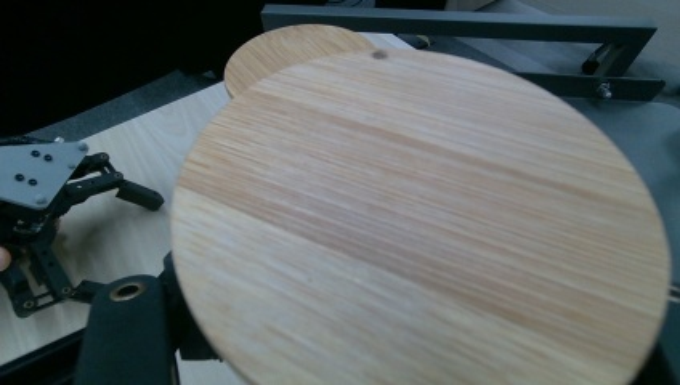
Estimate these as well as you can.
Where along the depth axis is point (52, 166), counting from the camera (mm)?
254 mm
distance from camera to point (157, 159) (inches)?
17 in
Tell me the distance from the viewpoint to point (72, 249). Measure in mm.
350 mm
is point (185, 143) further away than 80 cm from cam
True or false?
false
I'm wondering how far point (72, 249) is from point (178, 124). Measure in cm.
20 cm
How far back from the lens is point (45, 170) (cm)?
25 cm
